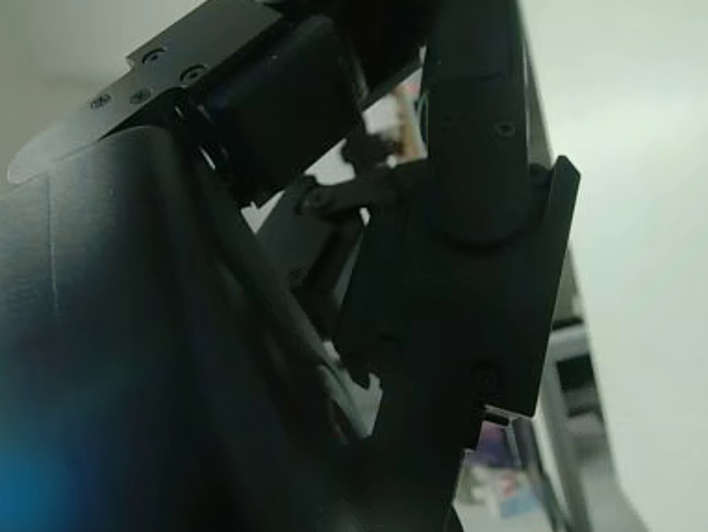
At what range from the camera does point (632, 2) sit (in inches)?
15.51

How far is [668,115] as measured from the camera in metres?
0.39

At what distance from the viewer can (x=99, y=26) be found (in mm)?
2579

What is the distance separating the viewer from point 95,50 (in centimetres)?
262.6
